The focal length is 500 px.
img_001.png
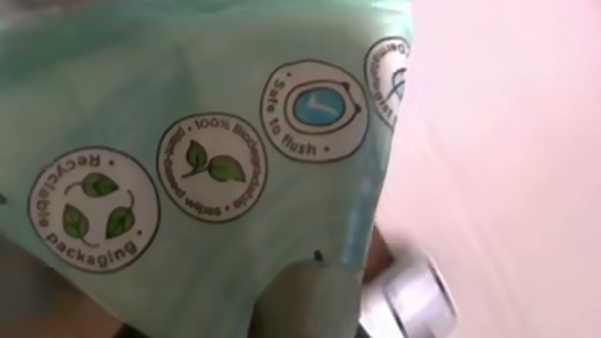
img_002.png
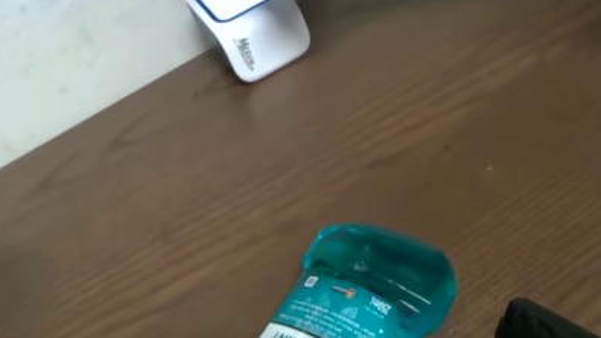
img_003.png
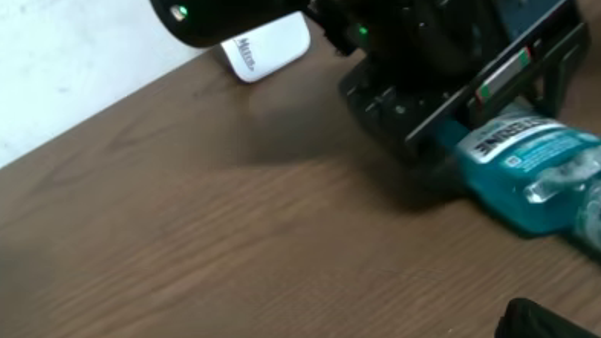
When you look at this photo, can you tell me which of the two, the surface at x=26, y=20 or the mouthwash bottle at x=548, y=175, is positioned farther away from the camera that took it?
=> surface at x=26, y=20
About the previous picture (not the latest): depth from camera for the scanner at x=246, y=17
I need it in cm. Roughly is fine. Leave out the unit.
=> 48
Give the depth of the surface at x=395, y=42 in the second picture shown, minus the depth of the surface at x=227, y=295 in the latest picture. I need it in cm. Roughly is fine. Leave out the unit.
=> 18
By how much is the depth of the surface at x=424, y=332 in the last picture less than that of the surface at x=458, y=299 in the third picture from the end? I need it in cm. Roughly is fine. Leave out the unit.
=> 45
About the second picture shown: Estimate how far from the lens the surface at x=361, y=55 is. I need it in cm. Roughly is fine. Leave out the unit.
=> 48
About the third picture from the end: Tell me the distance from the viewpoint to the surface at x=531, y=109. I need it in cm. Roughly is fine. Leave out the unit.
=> 53
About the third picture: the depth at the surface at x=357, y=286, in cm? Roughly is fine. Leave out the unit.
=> 28
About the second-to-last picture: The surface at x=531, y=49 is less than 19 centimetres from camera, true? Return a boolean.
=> False
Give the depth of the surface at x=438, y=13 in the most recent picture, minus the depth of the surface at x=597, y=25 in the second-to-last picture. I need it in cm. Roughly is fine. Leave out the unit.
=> -20
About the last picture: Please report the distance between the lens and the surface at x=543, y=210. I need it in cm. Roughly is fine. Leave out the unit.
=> 25
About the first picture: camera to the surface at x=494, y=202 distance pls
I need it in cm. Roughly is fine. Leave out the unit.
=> 60
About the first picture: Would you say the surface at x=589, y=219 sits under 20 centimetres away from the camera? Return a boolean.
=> False
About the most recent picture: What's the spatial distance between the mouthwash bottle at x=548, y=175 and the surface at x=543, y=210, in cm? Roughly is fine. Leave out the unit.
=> 2
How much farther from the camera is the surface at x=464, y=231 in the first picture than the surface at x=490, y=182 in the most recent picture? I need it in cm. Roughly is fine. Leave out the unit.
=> 38
